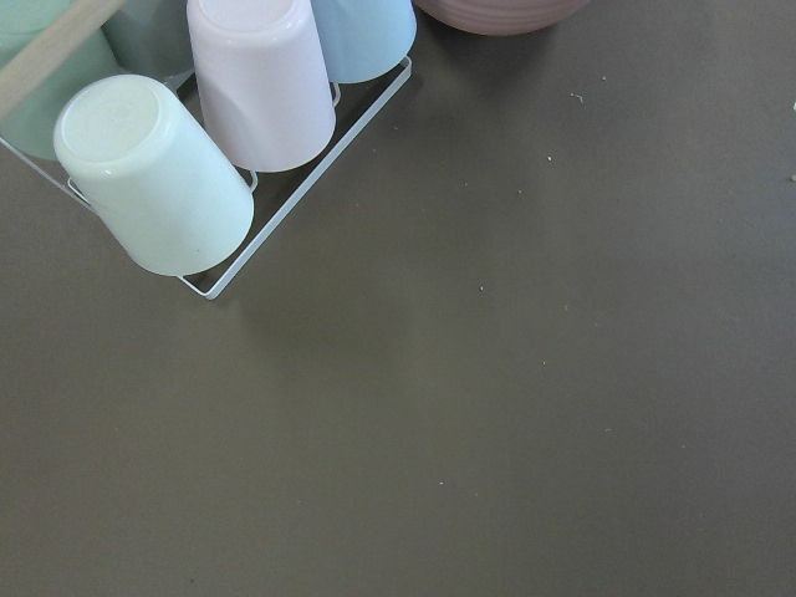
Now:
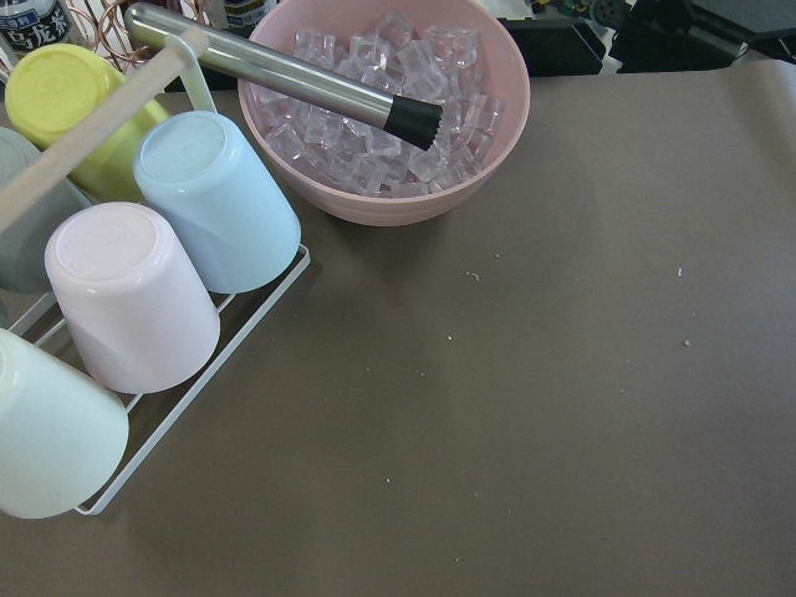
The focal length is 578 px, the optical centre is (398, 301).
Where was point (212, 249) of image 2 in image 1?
[335, 26]
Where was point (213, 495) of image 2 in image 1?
[317, 290]
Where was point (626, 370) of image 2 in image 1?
[727, 200]
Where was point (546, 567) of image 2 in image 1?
[628, 376]
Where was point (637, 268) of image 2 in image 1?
[751, 98]
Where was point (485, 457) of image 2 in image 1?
[577, 273]
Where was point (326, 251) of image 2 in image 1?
[426, 66]
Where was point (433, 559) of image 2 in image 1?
[520, 360]
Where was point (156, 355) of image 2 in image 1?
[283, 127]
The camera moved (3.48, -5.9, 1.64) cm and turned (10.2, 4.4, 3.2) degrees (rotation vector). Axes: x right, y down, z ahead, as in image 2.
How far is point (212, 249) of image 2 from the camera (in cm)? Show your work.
Match in image 1: (335, 26)
Lens distortion: small
Without the rotation = (335, 26) rotated by (-10.2, -4.4, -3.2) degrees = (283, 146)
Disparity in y = 146 − 249 = -103 px
Pixels from centre = 146 − 301 = -155 px
Depth = (focal length × move down − pixels from centre × move ahead) ÷ disparity = (578 × (-5.9) − (-155) × 1.64) ÷ (-103) = (-3410.2 − (-254.2)) ÷ (-103) = -3156 ÷ (-103) = 30.6 cm
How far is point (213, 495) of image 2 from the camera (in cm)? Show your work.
Match in image 1: (317, 290)
Lens distortion: small
Without the rotation = (317, 290) rotated by (-10.2, -4.4, -3.2) degrees = (272, 400)
Disparity in y = 400 − 495 = -95 px
Pixels from centre = 400 − 301 = 99 px
Depth = (focal length × move down − pixels from centre × move ahead) ÷ disparity = (578 × (-5.9) − 99 × 1.64) ÷ (-95) = (-3410.2 − 162.36) ÷ (-95) = -3572.56 ÷ (-95) = 37.6 cm
